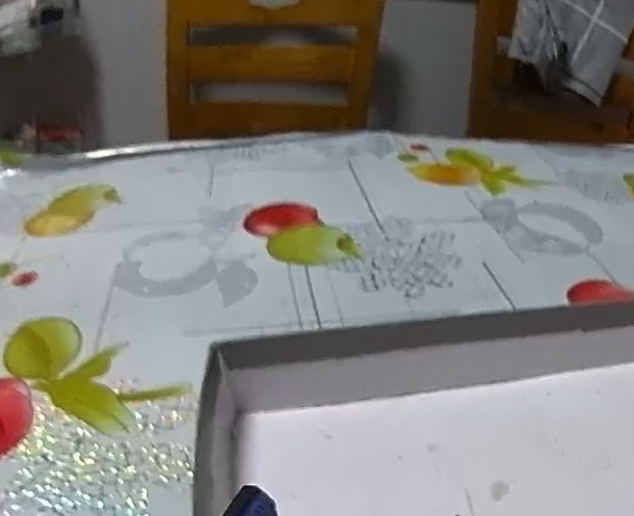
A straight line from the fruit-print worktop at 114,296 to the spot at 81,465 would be 12.2 cm long.
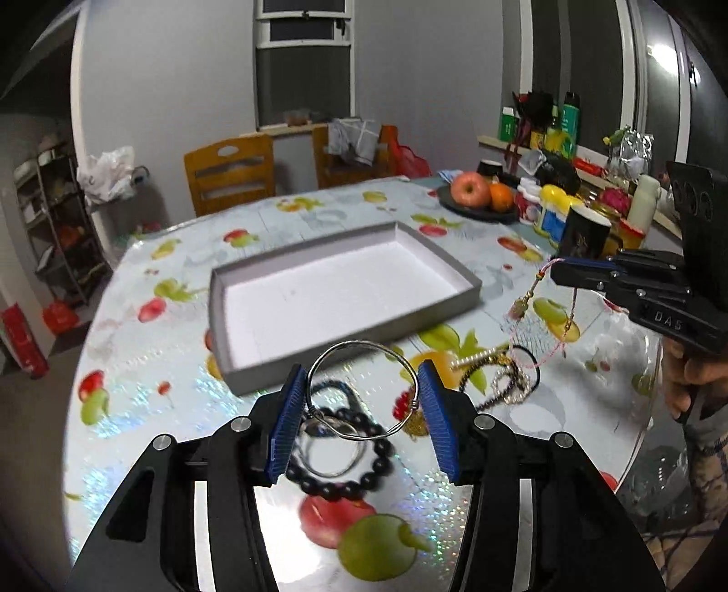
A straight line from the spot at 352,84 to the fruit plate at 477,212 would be 120.3 cm long.
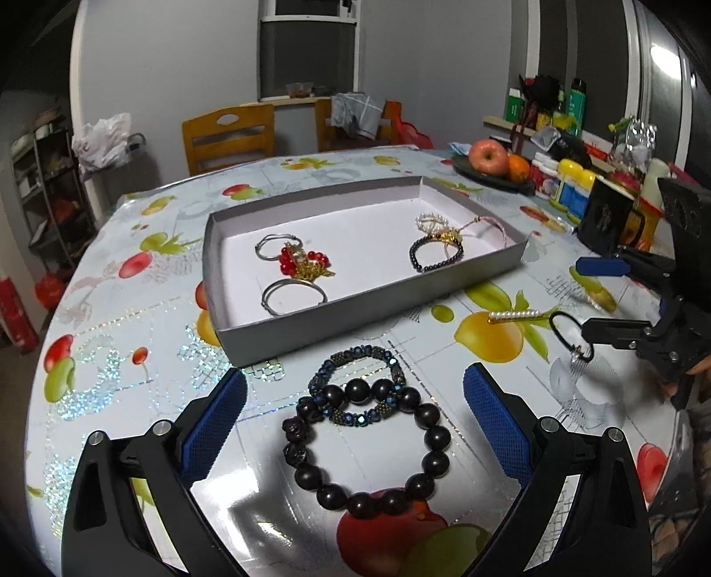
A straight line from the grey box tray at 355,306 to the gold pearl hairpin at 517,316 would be 14.2 cm long.
